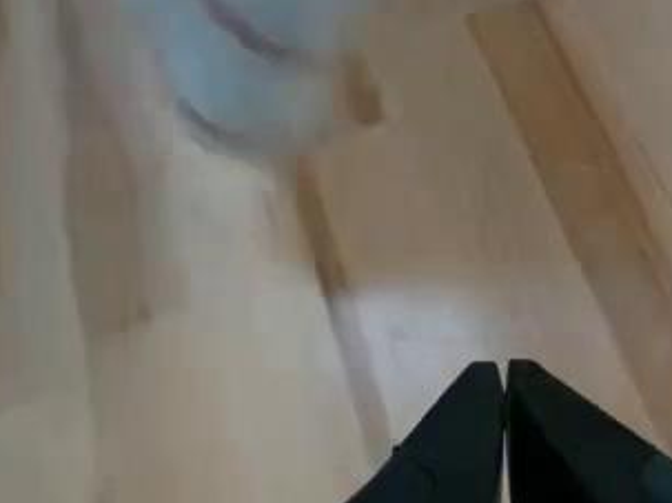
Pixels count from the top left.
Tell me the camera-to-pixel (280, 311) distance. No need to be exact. 26 cm.
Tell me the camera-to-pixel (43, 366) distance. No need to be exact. 27 cm.
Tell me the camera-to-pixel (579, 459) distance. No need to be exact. 7 cm.
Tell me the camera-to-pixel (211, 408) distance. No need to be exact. 25 cm.
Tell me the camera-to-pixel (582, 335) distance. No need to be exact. 23 cm.
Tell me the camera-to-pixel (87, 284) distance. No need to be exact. 28 cm.
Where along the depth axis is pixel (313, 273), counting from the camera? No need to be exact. 26 cm.
